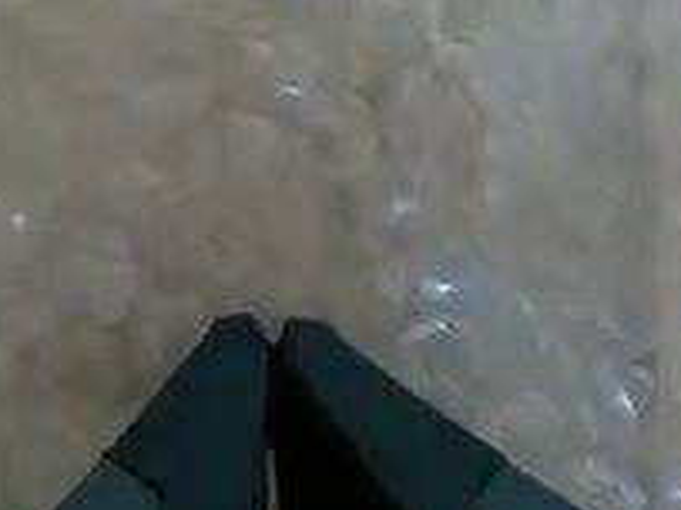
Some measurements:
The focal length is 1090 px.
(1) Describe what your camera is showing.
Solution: Two dark gripper fingers reach up from the bottom edge in front of a blurry, brownish-grey surface with shiny, translucent-looking patches.
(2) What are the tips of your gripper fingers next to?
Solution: The tips of my two gripper fingers are next to each other.
(3) Quick one: depth of the point at (229, 31)?
Solution: The distance from the camera to the point at (229, 31) comes out to 4 inches.
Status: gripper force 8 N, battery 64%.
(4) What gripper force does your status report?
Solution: The reported gripper force is 8 N.
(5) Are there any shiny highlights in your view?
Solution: Yes, there are several small bright highlights.
(6) I want to know how far pixel (582, 427) is from the camera.
Solution: Judging by eye, pixel (582, 427) is 4 inches from the camera.
